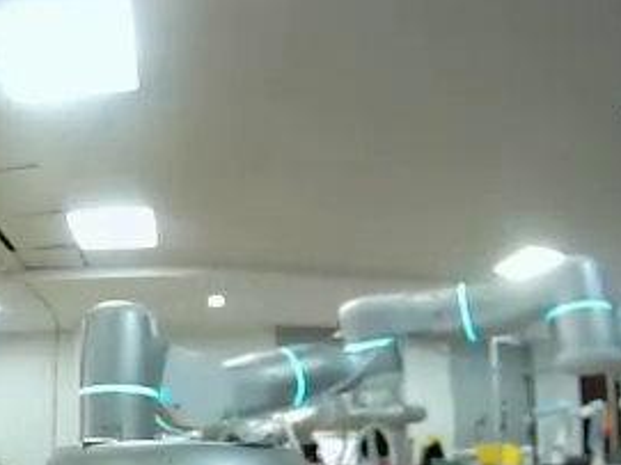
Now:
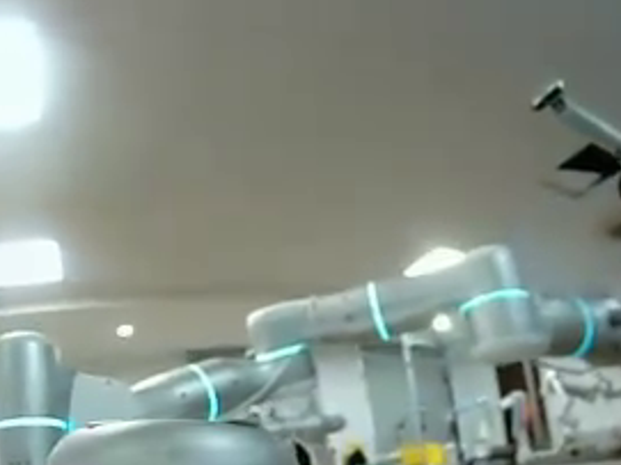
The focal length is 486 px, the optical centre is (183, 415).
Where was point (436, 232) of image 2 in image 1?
[529, 226]
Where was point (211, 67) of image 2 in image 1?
[311, 47]
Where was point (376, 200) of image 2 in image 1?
[472, 191]
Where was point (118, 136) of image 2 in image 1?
[216, 109]
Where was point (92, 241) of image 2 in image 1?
[189, 212]
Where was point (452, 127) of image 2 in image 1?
[549, 123]
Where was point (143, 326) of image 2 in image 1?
[237, 297]
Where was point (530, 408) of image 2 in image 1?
[608, 420]
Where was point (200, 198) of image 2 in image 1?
[297, 175]
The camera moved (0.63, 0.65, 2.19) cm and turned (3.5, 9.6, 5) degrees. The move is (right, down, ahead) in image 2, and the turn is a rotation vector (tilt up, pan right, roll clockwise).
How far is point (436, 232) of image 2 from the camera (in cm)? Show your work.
In image 1: (529, 226)
Lens distortion: too large to triangulate
Depth by eye ~ 334.6 cm
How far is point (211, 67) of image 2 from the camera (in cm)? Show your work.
In image 1: (311, 47)
Lens distortion: too large to triangulate
Depth by eye ~ 167.8 cm
